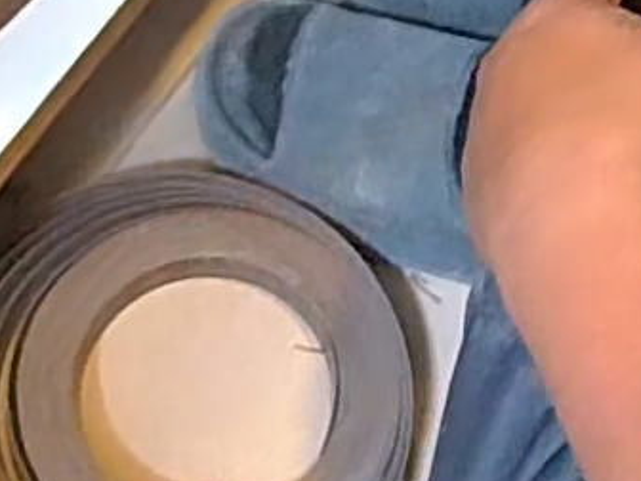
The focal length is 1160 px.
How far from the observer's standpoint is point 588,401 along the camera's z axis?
294mm

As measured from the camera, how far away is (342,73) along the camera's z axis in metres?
0.561

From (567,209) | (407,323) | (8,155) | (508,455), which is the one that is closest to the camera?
(567,209)

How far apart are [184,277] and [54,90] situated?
0.497 ft

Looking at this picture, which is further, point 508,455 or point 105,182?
point 105,182

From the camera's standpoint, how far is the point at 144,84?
644 mm

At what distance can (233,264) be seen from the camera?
59.3 centimetres

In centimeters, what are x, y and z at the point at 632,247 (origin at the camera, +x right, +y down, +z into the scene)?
(7.8, 0.2, 29.4)

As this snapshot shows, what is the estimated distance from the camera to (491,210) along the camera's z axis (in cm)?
33.6

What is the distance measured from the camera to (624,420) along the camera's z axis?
0.284 m

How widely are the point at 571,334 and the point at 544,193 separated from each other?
0.039 m

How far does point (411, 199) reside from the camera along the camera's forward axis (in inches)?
22.55

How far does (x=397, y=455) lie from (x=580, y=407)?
264mm

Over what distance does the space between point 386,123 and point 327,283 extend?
0.086 meters

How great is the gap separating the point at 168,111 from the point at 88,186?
0.065 m

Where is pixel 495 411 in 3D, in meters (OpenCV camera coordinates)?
(0.066, 0.065, 0.439)

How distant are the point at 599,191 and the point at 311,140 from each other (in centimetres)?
28.7

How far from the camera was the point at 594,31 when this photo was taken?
348mm

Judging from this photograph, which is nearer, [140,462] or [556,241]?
[556,241]

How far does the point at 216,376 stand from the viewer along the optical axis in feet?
1.946

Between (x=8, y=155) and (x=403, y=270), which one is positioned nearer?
(x=8, y=155)

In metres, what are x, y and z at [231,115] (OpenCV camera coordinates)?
(-0.046, -0.065, 0.604)

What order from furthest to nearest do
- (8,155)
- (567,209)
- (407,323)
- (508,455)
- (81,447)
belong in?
(407,323) → (81,447) → (8,155) → (508,455) → (567,209)
